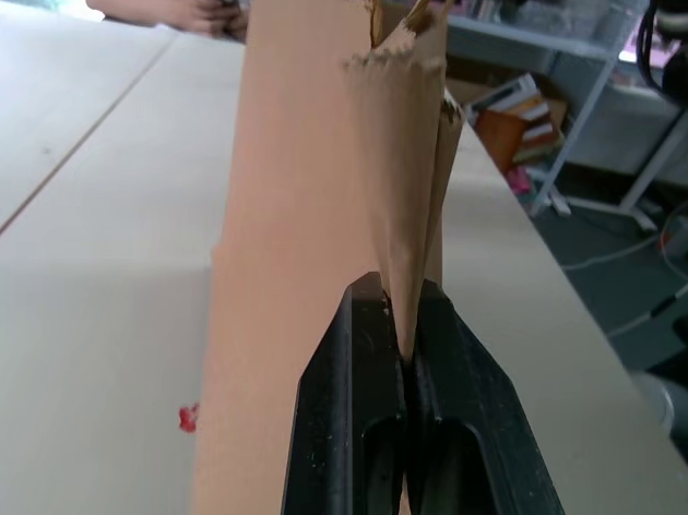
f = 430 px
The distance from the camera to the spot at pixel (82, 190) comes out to 11.7 inches.
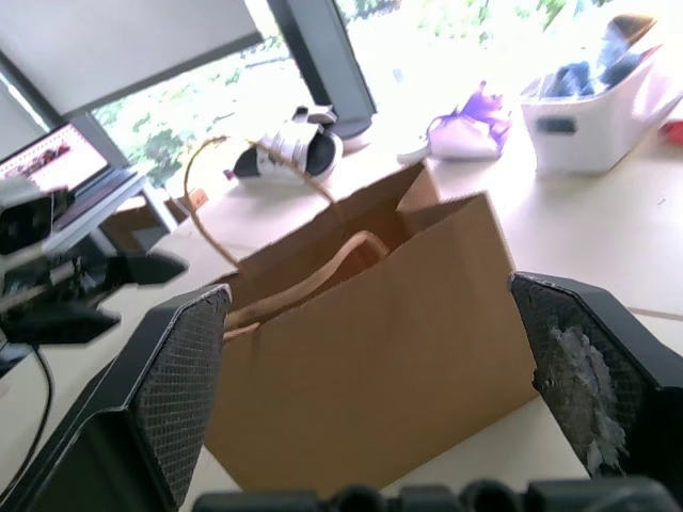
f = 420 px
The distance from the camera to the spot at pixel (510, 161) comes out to 19.3 inches.
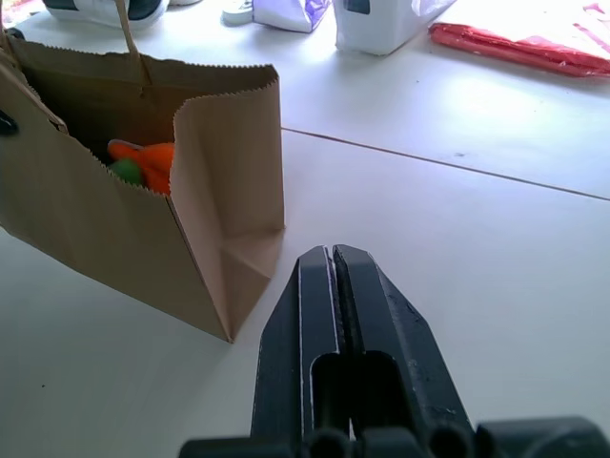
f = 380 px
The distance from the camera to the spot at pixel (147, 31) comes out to 22.9 inches.
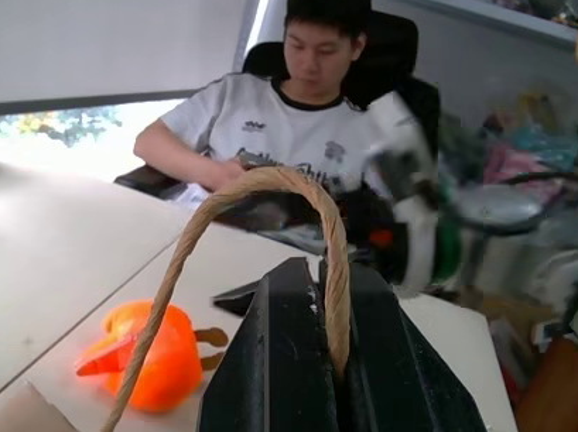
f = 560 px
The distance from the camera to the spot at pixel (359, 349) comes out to 2.6 inches.
